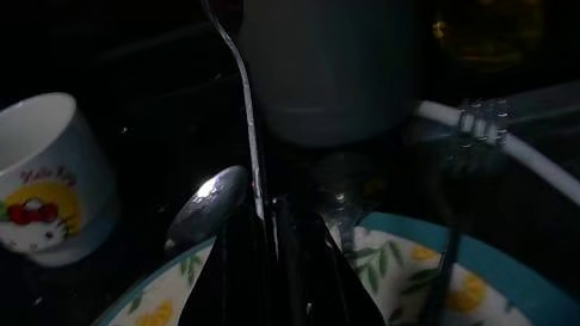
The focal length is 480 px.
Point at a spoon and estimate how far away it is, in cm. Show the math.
Pixel: (220, 196)
Opposite edges: (167, 255), (244, 168)
Apparent span = sqrt((244 - 167)^2 + (255 - 168)^2) = 116 px
Physical span: about 6.9 cm
Depth = focal length * physical span / apparent span = 480 * 6.9 / 116 = 28.6 cm
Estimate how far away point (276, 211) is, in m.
0.10
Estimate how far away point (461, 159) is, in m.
0.30
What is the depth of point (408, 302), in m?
0.19
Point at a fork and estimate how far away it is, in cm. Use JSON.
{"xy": [471, 166], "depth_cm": 29.6}
